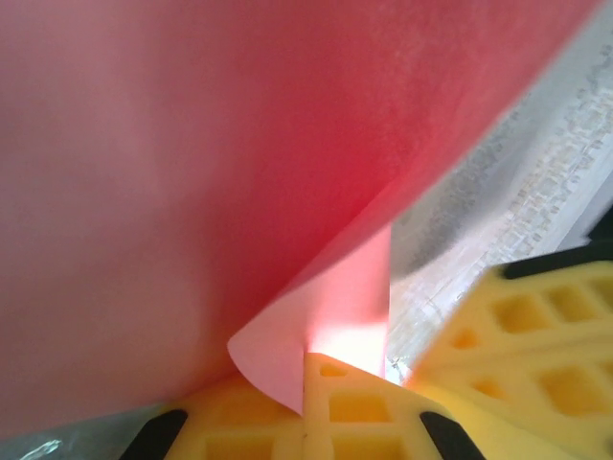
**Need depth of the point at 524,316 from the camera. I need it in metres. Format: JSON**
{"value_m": 0.076}

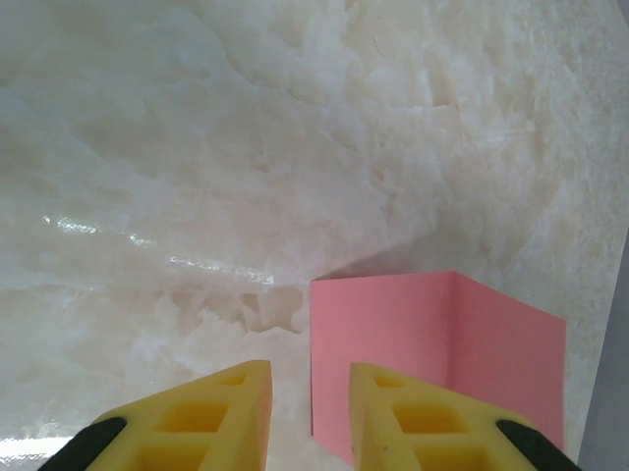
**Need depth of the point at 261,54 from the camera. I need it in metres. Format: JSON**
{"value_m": 0.193}

